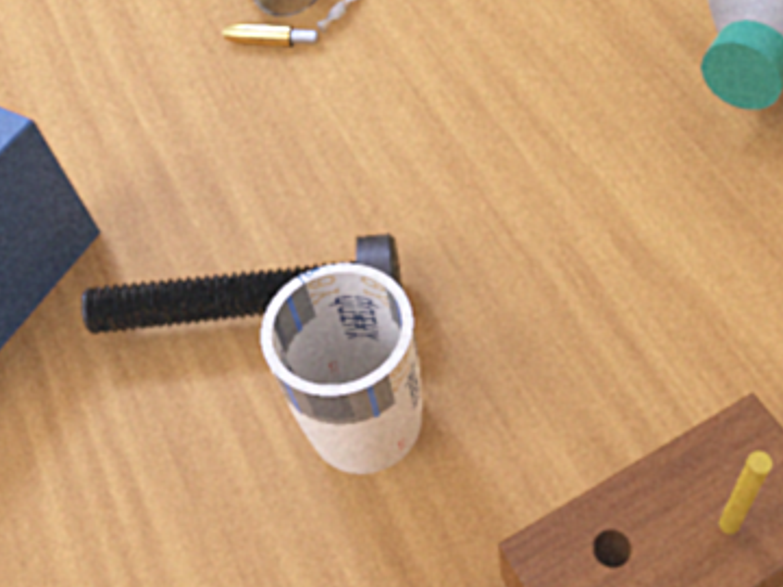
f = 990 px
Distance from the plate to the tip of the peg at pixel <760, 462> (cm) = 4.1
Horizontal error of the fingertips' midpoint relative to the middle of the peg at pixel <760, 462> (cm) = 8.3
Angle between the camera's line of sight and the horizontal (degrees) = 57
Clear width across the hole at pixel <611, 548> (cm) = 1.0
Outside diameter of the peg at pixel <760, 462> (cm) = 0.5
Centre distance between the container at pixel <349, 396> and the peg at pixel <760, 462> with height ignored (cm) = 11.2
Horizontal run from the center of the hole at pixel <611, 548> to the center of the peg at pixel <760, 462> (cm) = 3.2
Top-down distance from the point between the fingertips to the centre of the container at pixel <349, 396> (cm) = 11.4
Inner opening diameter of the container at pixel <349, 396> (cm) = 3.5
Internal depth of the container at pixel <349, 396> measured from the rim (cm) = 5.4
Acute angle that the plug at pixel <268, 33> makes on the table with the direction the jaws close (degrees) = 6
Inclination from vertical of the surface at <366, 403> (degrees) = 1
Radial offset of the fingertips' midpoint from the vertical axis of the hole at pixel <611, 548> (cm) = 6.0
